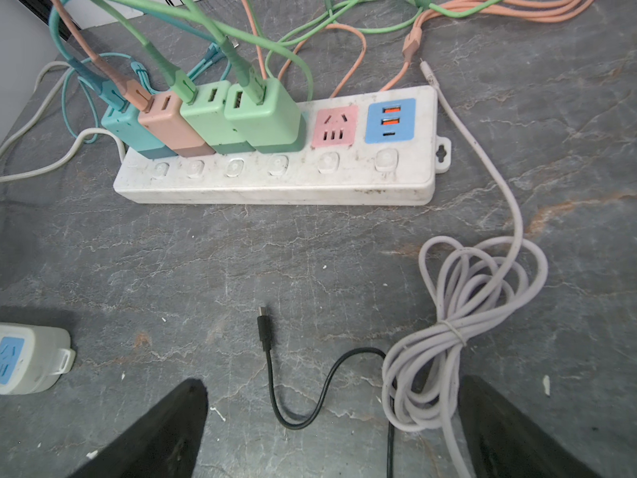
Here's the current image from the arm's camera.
sideways offset the long white power strip @ (280, 181) vs gripper
Answer in mm.
=> Left 41 millimeters.
From the gripper's perspective, how far above or below its aim is the long white power strip @ (280, 181) (mm)?
=> Up 32 millimeters.
Moving forward 300 millimeters along where it's aimed, does the hand stay short of the long white power strip @ (280, 181)?
=> Nope.
